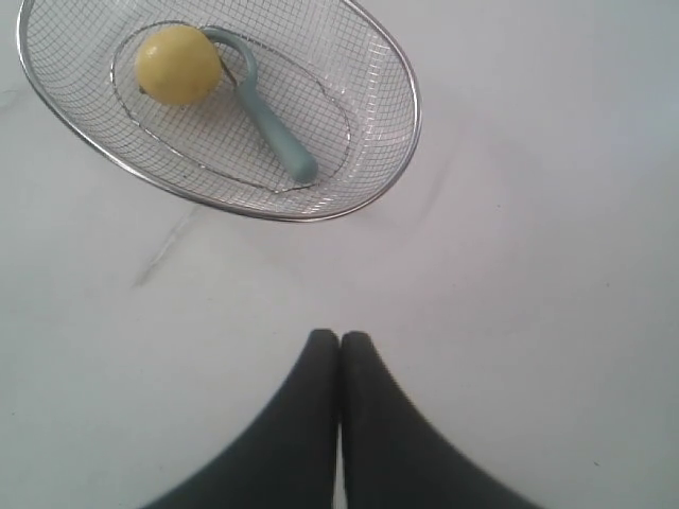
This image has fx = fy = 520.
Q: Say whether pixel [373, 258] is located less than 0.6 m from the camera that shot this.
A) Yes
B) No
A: A)
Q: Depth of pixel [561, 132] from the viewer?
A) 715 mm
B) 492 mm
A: B)
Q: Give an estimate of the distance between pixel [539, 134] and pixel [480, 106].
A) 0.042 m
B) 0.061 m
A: B)
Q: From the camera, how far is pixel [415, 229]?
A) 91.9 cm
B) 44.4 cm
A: B)
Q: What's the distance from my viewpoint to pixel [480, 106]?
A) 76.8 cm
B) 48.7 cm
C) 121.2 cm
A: B)
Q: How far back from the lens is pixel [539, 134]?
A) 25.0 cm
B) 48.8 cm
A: B)
